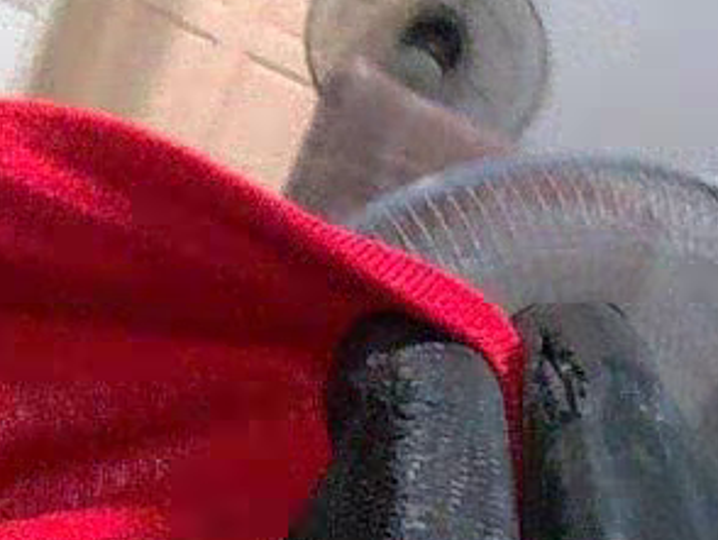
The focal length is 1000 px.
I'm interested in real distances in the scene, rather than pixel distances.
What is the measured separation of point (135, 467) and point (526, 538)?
0.06m

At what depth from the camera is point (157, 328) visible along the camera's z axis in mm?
109

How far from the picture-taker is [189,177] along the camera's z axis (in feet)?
0.32

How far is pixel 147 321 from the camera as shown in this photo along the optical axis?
4.27 inches

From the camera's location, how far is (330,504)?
2.64 inches

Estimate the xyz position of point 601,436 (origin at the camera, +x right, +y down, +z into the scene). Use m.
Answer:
(0.017, 0.012, 0.068)

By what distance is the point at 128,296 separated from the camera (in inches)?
4.23

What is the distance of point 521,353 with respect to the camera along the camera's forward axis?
8.1 cm

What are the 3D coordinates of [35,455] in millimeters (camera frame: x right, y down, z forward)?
(-36, 21, 112)

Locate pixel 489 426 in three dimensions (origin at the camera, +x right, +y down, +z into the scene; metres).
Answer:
(0.009, 0.011, 0.071)

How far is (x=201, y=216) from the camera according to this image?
9.9 cm

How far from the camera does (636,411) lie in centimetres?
7.1

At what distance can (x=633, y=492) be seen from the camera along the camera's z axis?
0.209ft
